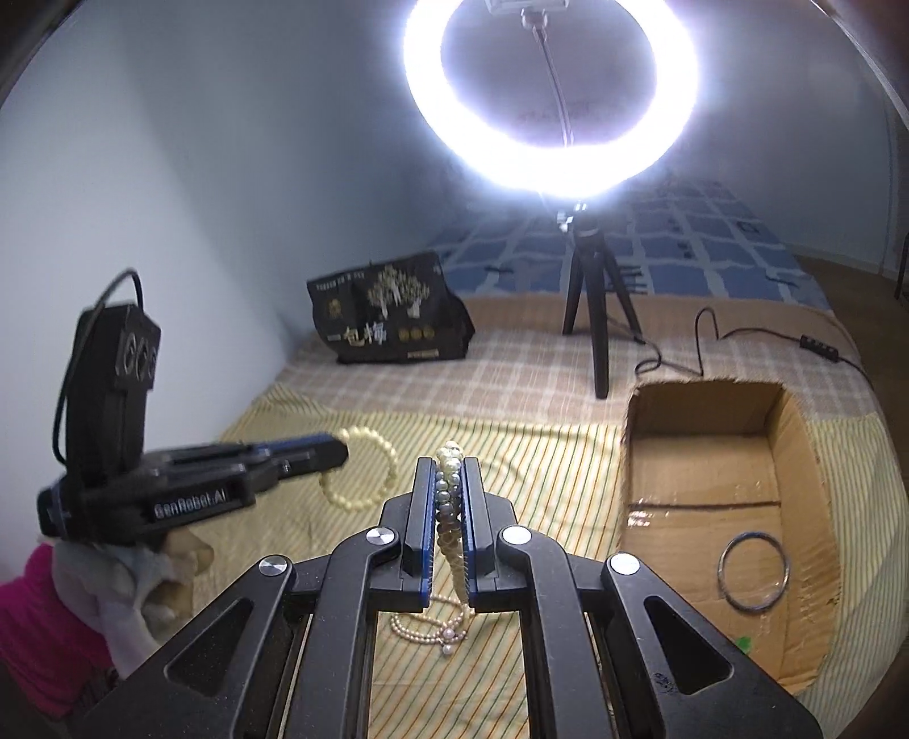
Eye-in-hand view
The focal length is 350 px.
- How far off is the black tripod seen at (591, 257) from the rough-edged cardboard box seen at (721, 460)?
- 0.236 metres
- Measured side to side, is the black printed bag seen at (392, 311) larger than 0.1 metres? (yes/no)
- Yes
